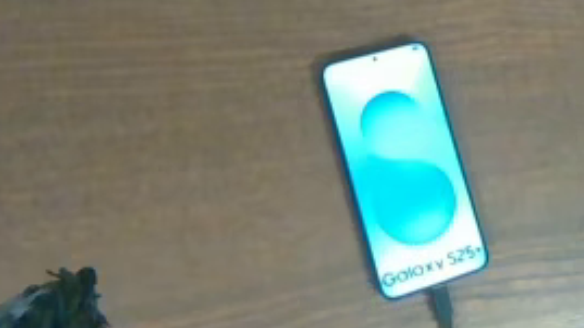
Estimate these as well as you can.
[request] Tell me how far into the scene the spot at (261, 27) sits, measured from the camera.
[A] 1.035 m
[B] 0.476 m
[C] 0.702 m
[reply] [B] 0.476 m
[request] Which one's nearer, the spot at (541, 231) or the spot at (61, 311)?
[A] the spot at (541, 231)
[B] the spot at (61, 311)
[reply] [B] the spot at (61, 311)
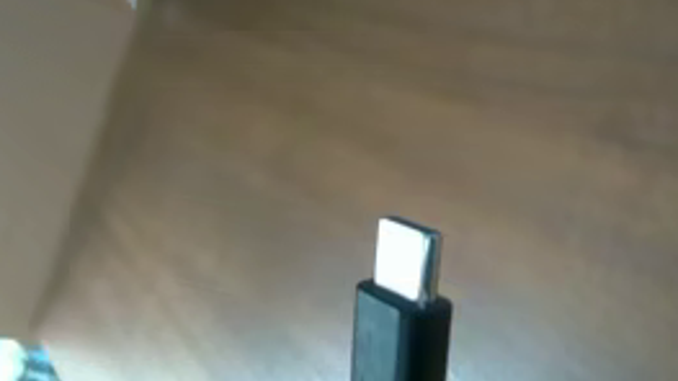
[request] Tell me how far into the scene the spot at (527, 307) sits, measured from the camera.
[A] 0.775 m
[B] 0.392 m
[C] 0.551 m
[reply] [B] 0.392 m
[request] Which one's nearer, the spot at (532, 45) or the spot at (632, 150)?
[A] the spot at (532, 45)
[B] the spot at (632, 150)
[reply] [B] the spot at (632, 150)
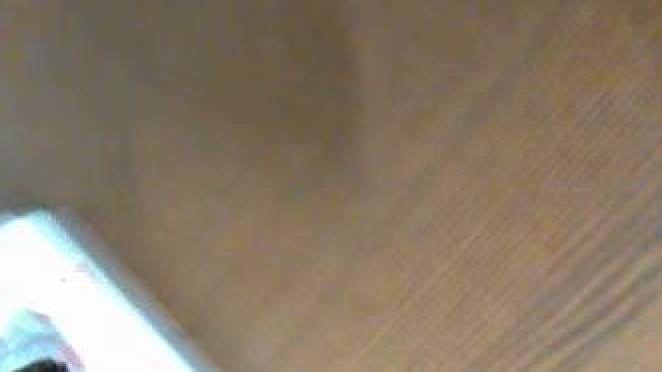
[request] Tell me how far into the scene the spot at (91, 235) sits, measured from the camera.
[A] 0.320 m
[B] 0.228 m
[C] 0.162 m
[reply] [A] 0.320 m
[request] Which one's nearer, the spot at (501, 341) or the spot at (99, 275)?
[A] the spot at (501, 341)
[B] the spot at (99, 275)
[reply] [A] the spot at (501, 341)
